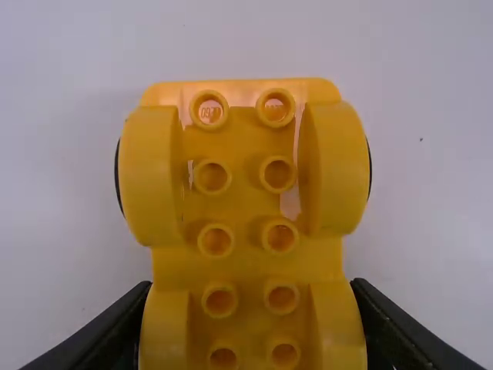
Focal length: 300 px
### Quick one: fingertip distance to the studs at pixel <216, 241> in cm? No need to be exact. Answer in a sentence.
The studs at pixel <216, 241> lies roughly 3cm from the fingertips.

